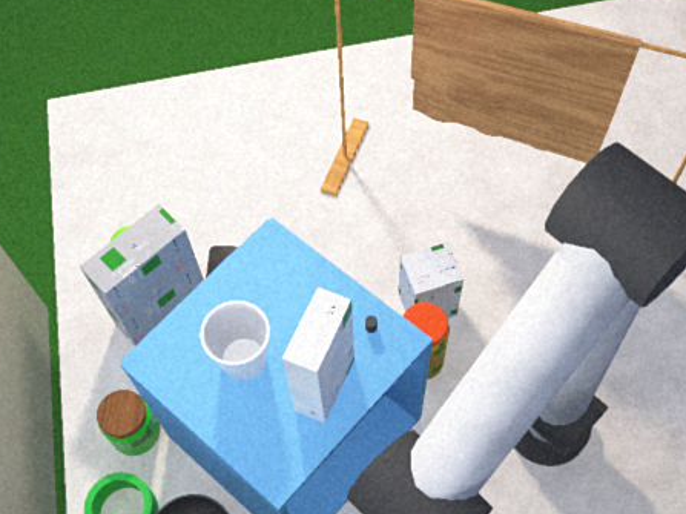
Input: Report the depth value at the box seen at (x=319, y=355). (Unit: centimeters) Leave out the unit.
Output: 93
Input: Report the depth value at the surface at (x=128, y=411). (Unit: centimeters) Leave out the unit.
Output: 129
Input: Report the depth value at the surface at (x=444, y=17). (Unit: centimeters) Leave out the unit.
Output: 122
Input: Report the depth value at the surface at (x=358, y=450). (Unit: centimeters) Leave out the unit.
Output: 135
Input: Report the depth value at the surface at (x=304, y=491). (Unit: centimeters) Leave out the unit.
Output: 132
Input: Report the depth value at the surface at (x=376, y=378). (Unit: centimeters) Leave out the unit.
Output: 109
